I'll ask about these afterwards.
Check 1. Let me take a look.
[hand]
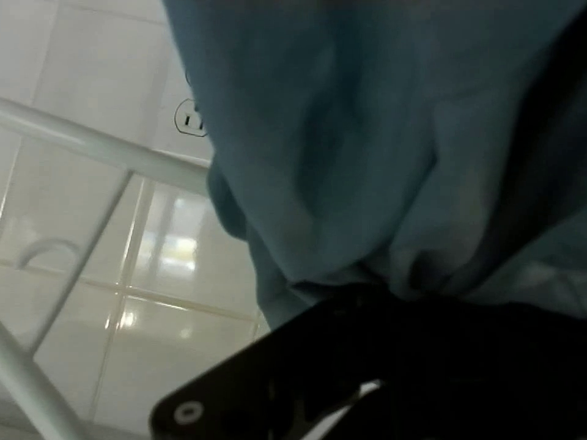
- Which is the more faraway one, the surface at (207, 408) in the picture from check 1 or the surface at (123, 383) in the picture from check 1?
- the surface at (123, 383) in the picture from check 1
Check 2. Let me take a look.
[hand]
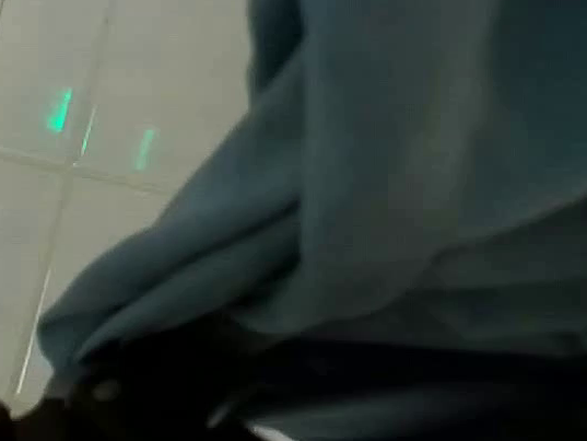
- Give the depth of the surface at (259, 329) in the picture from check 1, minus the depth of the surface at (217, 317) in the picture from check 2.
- 24.9 cm
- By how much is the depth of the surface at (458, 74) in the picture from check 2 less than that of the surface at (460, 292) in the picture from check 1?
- 2.0 cm
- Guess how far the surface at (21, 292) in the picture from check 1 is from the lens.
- roughly 38.6 cm
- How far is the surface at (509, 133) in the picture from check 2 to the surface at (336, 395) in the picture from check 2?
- roughly 5.2 cm
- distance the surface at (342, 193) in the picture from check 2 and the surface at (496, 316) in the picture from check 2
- roughly 3.1 cm
